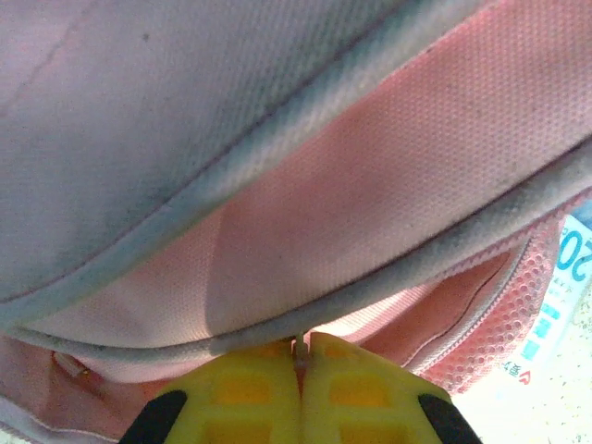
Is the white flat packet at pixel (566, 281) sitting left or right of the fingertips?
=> right
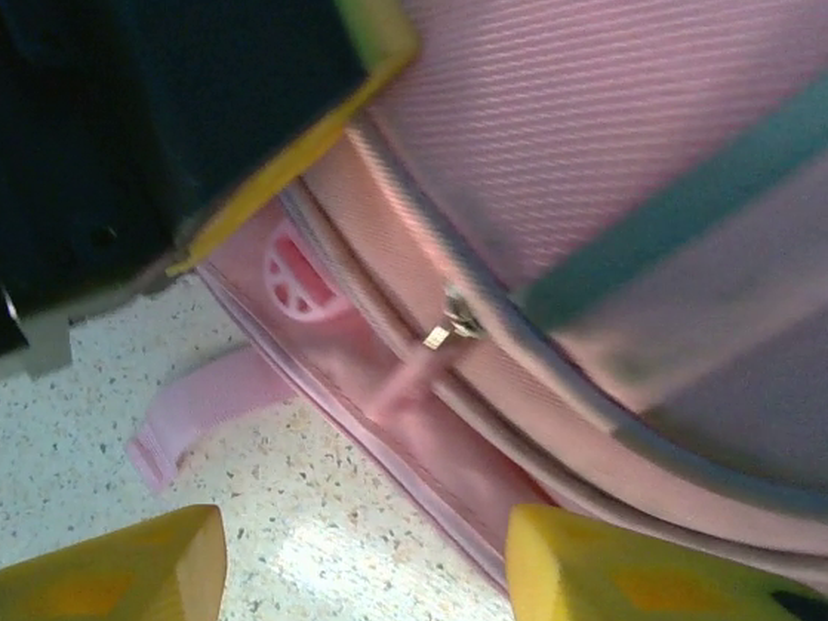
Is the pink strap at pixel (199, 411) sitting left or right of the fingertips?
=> left
